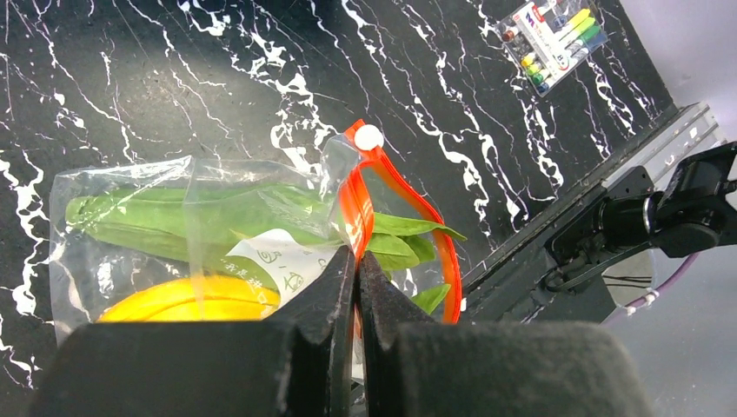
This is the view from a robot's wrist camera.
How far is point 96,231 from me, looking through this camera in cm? 27.2
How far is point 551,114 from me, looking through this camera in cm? 44.8
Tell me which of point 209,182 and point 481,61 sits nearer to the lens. point 209,182
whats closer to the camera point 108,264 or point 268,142 point 108,264
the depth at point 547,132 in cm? 44.1
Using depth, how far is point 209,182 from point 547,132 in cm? 37.5
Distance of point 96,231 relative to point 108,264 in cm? 2.6
